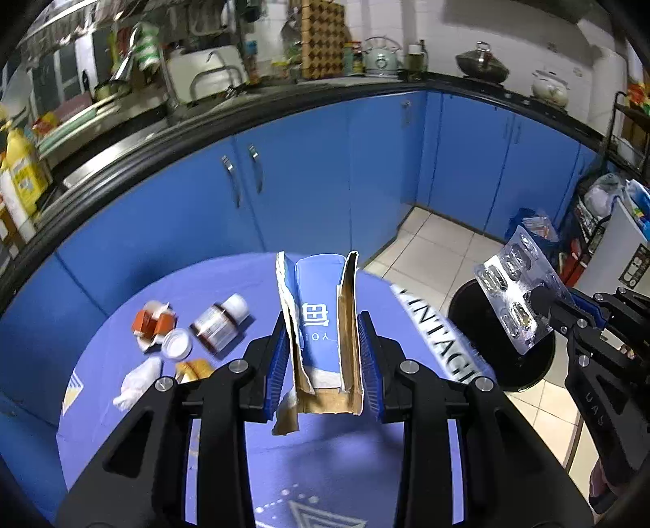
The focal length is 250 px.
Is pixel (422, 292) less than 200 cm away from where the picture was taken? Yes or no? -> Yes
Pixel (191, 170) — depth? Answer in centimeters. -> It's about 36.3 cm away.
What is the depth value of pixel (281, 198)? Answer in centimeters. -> Estimated at 56.8 cm.
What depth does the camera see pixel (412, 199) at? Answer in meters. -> Roughly 1.345 m.
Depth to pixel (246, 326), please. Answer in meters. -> Estimated at 0.282 m.
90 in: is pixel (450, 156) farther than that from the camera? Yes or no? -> No
